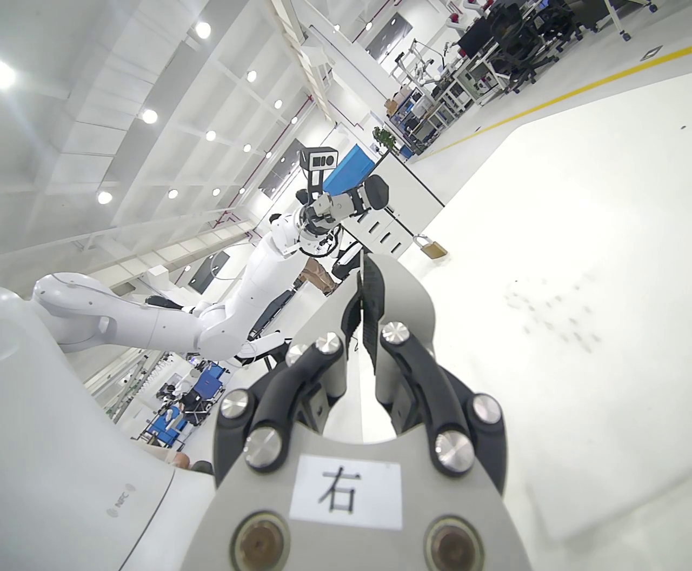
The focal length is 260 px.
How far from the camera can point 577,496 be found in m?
0.132

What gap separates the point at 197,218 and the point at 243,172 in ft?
4.848

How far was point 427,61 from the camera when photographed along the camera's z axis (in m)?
5.342

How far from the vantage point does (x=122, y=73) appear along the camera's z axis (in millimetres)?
2418

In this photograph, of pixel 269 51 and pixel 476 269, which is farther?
pixel 269 51

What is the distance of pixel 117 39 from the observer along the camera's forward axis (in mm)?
2133

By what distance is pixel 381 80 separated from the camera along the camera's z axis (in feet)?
15.546

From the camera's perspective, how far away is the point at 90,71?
214.5 cm

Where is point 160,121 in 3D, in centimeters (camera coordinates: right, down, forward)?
(-259.1, -204.6, 326.9)

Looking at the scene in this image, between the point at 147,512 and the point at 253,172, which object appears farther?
the point at 253,172

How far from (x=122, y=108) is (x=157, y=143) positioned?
805 mm

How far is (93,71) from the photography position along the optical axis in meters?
2.172

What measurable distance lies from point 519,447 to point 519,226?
27.2 cm

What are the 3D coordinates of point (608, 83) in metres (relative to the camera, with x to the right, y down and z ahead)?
(1.909, -1.416, 1.731)

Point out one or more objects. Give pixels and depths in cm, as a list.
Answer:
- lock (433,250): 48.2 cm

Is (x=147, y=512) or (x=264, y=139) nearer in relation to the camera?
(x=147, y=512)

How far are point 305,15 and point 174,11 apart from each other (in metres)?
2.416

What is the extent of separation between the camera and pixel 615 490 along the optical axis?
0.120 metres
